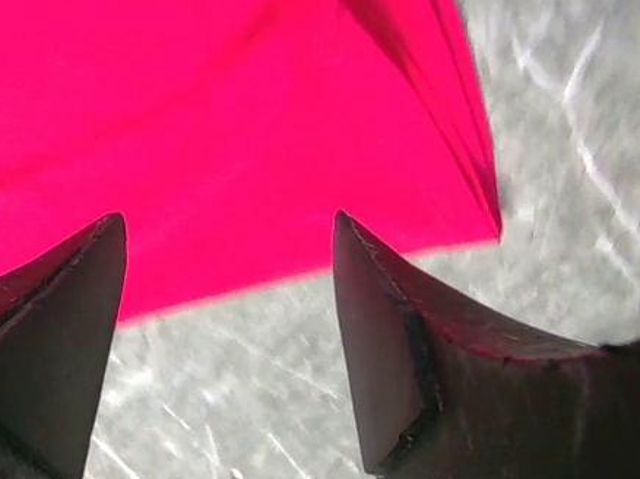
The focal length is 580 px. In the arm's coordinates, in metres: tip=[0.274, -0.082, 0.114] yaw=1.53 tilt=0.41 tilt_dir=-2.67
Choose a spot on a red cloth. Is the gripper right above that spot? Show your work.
Red cloth: at (178, 19)
Where the gripper would land: (288, 77)
Offset right in the image ≈ -0.045 m
Offset up in the image ≈ 0.022 m
Image right, in the arm's axes = (cos(yaw), sin(yaw)) = (cos(1.53), sin(1.53)) = (0.041, 0.999)
Image up, in the arm's axes = (-sin(yaw), cos(yaw)) = (-0.999, 0.041)
Move = offset right * image right + offset up * image up = -0.045 * (0.041, 0.999) + 0.022 * (-0.999, 0.041) = (-0.024, -0.044) m
Goal = tip + move = (0.274, -0.082) + (-0.024, -0.044) = (0.250, -0.126) m
Distance to move = sqrt((-0.024)^2 + (-0.044)^2) = 0.050 m
Lined up (within 0.02 m)? 0.050 >= 0.02, so no
